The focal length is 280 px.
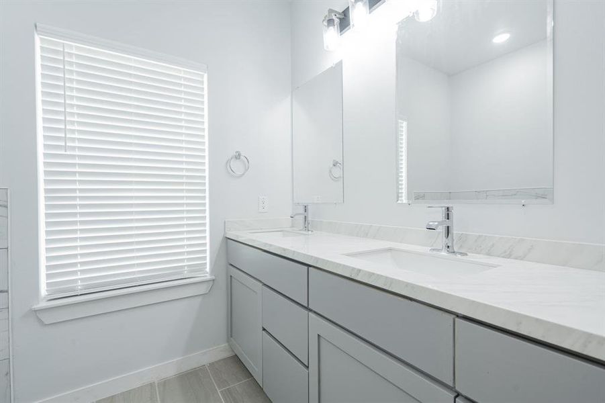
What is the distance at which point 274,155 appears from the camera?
2.14 meters

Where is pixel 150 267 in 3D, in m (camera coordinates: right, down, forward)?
(-0.91, 0.40, 1.69)

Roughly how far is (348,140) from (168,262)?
134cm

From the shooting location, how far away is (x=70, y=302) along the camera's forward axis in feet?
4.74

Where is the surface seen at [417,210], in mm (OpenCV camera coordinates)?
(541, 42, 1322)

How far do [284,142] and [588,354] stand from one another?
196 centimetres

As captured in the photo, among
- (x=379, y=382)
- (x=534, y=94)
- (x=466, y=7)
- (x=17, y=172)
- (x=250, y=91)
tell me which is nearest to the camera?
(x=379, y=382)

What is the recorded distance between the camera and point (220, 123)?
1.91 metres

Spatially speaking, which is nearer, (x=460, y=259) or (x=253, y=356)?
(x=460, y=259)

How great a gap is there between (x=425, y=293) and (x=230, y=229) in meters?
1.50

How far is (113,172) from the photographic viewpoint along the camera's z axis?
1.58m

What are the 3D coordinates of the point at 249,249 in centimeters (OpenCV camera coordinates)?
(-30, 27, 159)

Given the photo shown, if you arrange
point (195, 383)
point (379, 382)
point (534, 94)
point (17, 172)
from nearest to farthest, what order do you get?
point (379, 382) → point (534, 94) → point (17, 172) → point (195, 383)

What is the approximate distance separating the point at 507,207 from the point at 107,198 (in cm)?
191

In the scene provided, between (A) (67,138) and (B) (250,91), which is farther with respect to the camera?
(B) (250,91)

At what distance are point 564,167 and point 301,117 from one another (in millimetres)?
1572

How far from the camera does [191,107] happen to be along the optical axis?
1838mm

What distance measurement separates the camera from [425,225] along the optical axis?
4.26 feet

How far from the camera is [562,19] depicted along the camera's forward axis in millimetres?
897

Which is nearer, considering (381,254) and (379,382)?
(379,382)

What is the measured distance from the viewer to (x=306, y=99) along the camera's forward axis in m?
2.06

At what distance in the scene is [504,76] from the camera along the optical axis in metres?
1.03

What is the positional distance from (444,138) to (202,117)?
4.79ft
